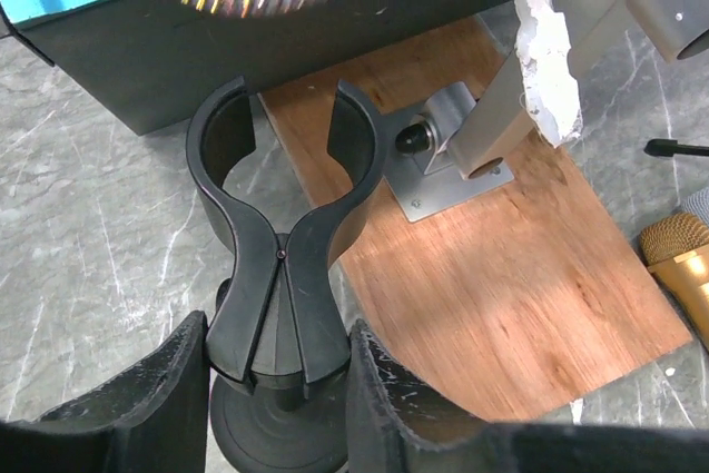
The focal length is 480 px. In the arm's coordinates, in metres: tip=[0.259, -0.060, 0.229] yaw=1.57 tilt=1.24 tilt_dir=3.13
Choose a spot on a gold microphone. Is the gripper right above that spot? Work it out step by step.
Gold microphone: pixel (682, 249)
Going straight down, the gripper lands at: (286, 326)
Error right in the picture ≈ 0.289 m
Error up in the picture ≈ 0.103 m
Picture right, in the arm's axes = (cos(yaw), sin(yaw)) = (cos(1.57), sin(1.57)) = (0.001, 1.000)
Picture up, in the arm's axes = (-sin(yaw), cos(yaw)) = (-1.000, 0.001)
Move = error right * picture right + error up * picture up = 0.289 * (0.001, 1.000) + 0.103 * (-1.000, 0.001) = (-0.103, 0.289) m
Goal = tip + move = (0.259, -0.060) + (-0.103, 0.289) = (0.156, 0.229) m
Length of the move = sqrt((-0.103)^2 + 0.289^2) = 0.307 m
Lined up (within 0.02 m)? 0.307 >= 0.02, so no
